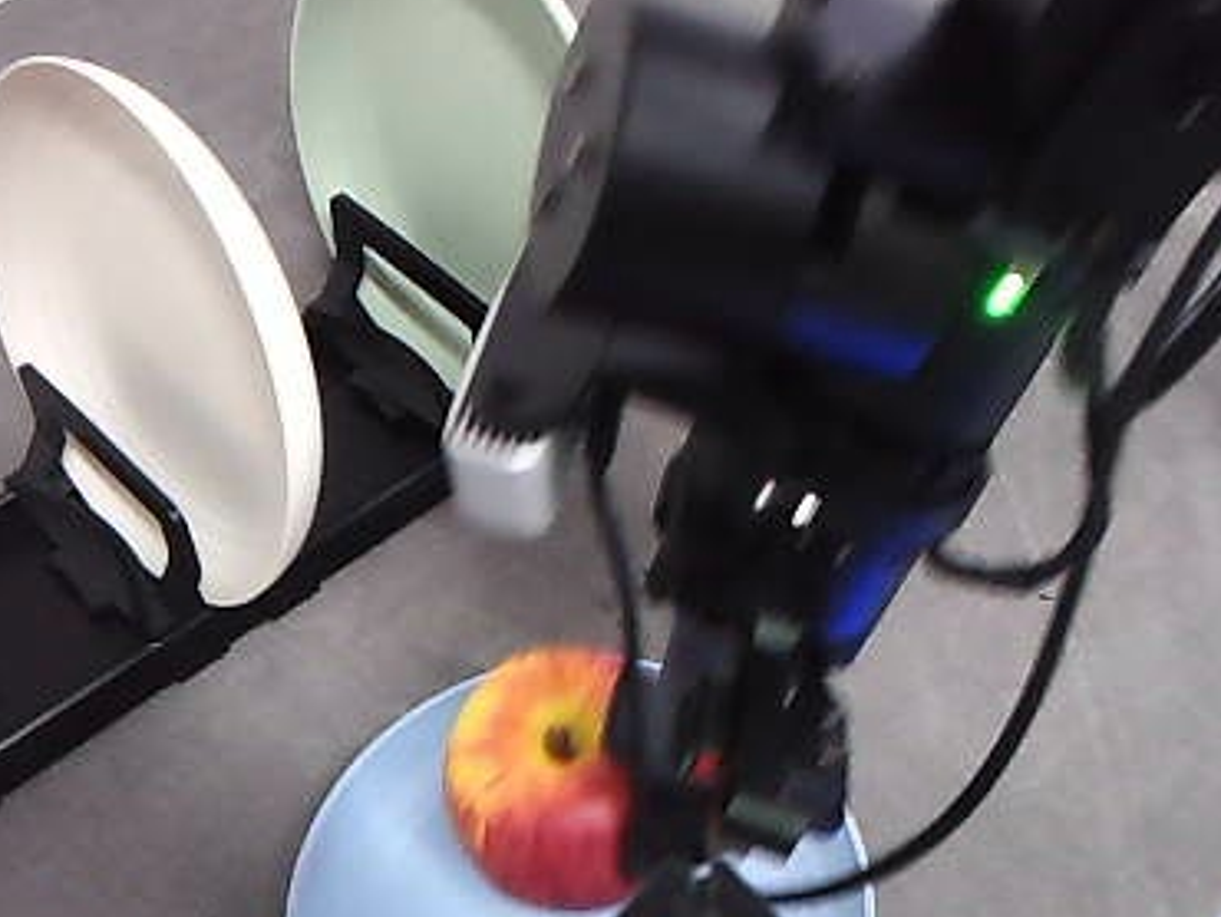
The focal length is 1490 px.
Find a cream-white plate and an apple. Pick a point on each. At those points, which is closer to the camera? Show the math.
Cream-white plate: pixel (146, 311), depth ≈ 56.9 cm
Apple: pixel (546, 780), depth ≈ 50.4 cm
Depths: 50.4 < 56.9
Closer: apple
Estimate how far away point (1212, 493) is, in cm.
65.7
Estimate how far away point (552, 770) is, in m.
0.506
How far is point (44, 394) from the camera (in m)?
0.571
